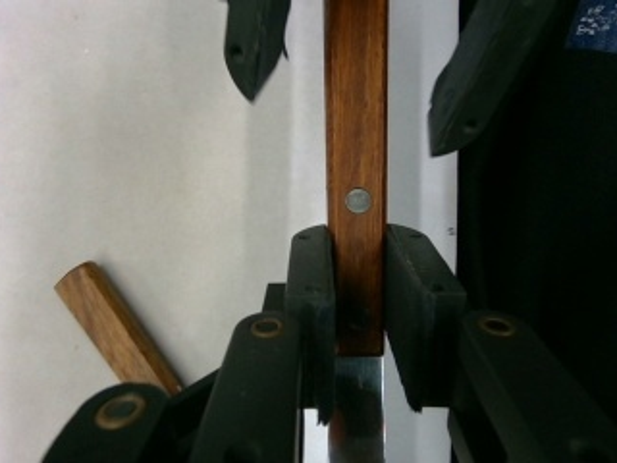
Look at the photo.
<question>Depth of pixel (361, 132) from the viewer, in centimeters? Digits only.</question>
<answer>8.6</answer>
<question>What is the distance between the camera and pixel (290, 419), in centimeters? Digits only.</question>
<answer>5.0</answer>
<question>Nearer to camera: pixel (317, 87), or the steel blade @ (357, 413)?</question>
<answer>steel blade @ (357, 413)</answer>
<question>what is distance of the brown wooden handle @ (357, 145) to the camera
Answer in centimeters. Digits only.</question>
<answer>8.7</answer>
